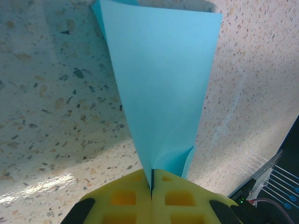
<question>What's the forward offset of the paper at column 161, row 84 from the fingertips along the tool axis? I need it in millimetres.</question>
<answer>35 millimeters</answer>
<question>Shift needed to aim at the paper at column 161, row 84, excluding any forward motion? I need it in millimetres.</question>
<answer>right: 5 millimeters; up: 39 millimeters</answer>
